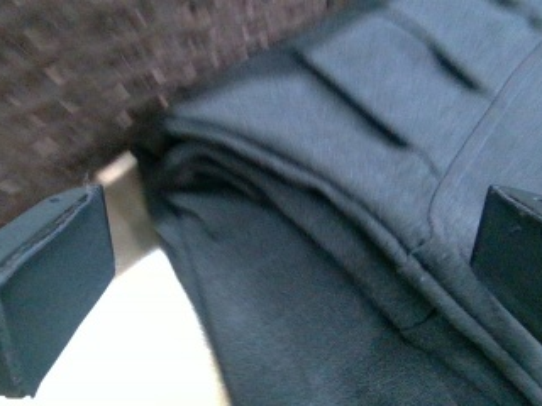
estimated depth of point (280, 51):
18.0cm
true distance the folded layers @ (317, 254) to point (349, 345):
3.3cm
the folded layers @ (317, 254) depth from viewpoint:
13.4cm
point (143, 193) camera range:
14.4cm
